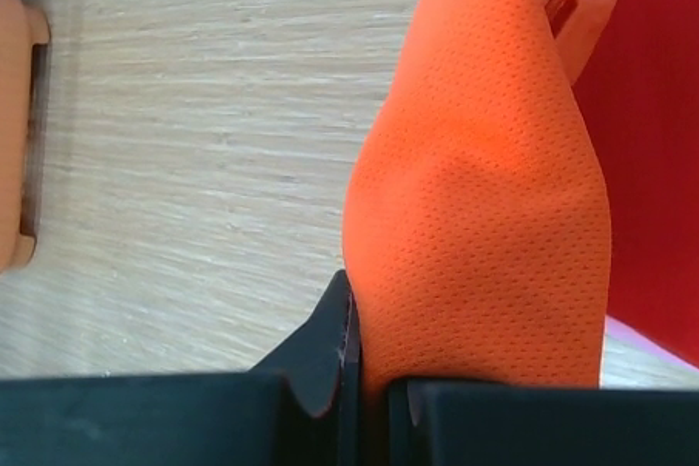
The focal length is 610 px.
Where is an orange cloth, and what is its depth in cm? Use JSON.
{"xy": [479, 243], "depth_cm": 9.4}
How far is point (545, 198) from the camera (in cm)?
9.8
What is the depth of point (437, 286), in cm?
9.2
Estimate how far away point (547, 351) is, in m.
0.090
